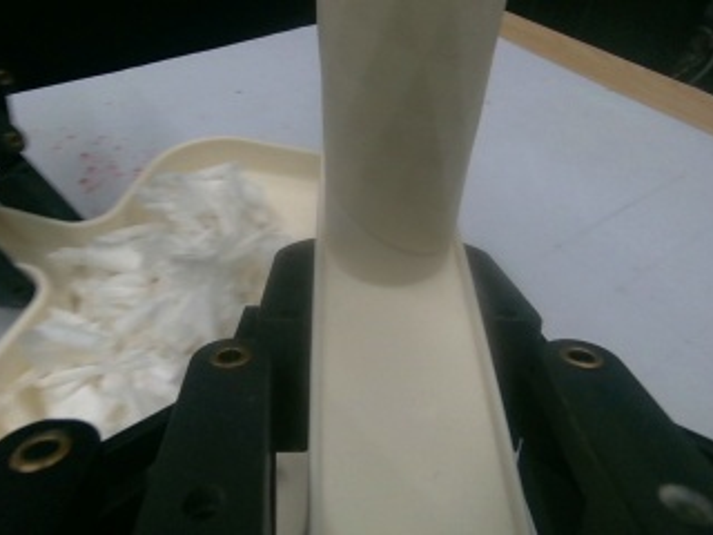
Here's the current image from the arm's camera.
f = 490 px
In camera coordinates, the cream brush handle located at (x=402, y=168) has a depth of 0.080 meters.
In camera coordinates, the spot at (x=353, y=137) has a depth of 0.079 meters.
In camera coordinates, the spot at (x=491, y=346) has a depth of 0.083 meters.
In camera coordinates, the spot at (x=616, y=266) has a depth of 0.207 meters.
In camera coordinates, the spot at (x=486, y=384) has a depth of 0.075 meters.
